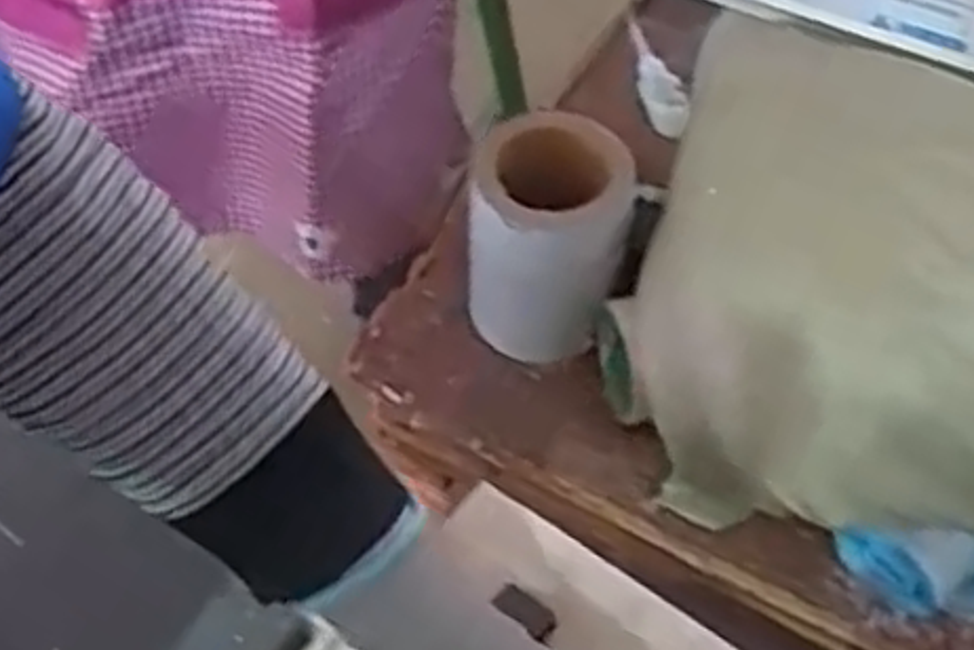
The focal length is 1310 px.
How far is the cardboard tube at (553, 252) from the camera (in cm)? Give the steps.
Opposite edges: (568, 112), (517, 362)
Actual size ≈ 17.8 cm
Apparent size = √((568 - 517)² + (362 - 112)²) = 255 px
Distance from the camera = focal length × actual size / apparent size = 1310 × 17.8 / 255 = 91.4 cm
